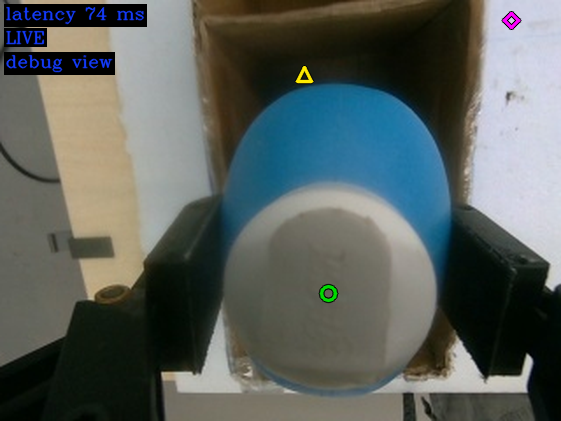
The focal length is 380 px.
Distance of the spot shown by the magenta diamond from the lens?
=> 263 millimetres
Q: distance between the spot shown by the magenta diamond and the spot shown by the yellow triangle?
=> 150 millimetres
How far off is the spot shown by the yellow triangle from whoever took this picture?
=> 285 millimetres
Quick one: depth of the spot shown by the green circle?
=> 68 millimetres
